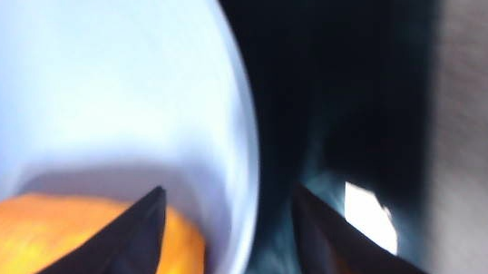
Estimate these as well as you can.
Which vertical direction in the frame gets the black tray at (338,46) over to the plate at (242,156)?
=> Down
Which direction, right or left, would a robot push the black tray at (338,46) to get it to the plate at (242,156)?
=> Left
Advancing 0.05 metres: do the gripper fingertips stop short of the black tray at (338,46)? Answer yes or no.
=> No
